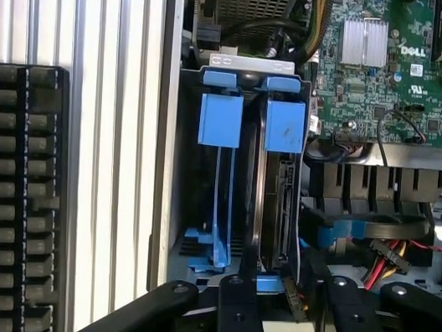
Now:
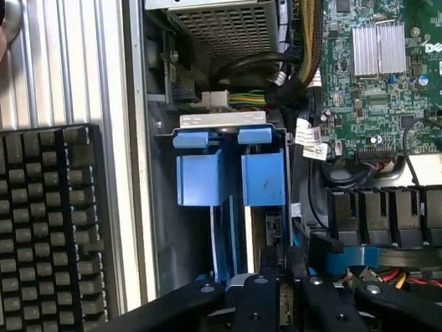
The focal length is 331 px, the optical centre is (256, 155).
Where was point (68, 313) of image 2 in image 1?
[6, 275]
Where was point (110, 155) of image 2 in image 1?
[76, 107]
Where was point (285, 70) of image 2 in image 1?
[277, 48]
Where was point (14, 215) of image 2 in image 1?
out of view
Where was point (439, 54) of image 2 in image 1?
[412, 57]
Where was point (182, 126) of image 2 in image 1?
[211, 64]
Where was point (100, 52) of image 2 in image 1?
out of view
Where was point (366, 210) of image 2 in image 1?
[350, 180]
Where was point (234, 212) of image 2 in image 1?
[234, 166]
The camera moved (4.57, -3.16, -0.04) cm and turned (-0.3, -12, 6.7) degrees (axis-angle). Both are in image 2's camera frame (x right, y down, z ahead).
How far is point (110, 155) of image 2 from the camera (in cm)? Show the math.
In image 1: (76, 107)
Lens distortion: small
Without the rotation = (76, 107) rotated by (0.3, 12, -6.7) degrees = (154, 125)
Parallax in x = 154 - 110 = 44 px
Pixels from centre = 154 - 256 = -102 px
Depth = (focal length × move right - pixels from centre × move ahead) / parallax = (331 × 4.57 - (-102) × (-0.04)) / 44 = (1512.67 - 4.08) / 44 = 1508.59 / 44 = 34.3 cm
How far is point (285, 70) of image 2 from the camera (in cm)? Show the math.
In image 1: (277, 48)
Lens distortion: small
Without the rotation = (277, 48) rotated by (0.3, 12, -6.7) degrees = (335, 37)
Parallax in x = 335 - 285 = 50 px
Pixels from centre = 335 - 256 = 79 px
Depth = (focal length × move right - pixels from centre × move ahead) / parallax = (331 × 4.57 - 79 × (-0.04)) / 50 = (1512.67 - (-3.16)) / 50 = 1515.83 / 50 = 30.3 cm
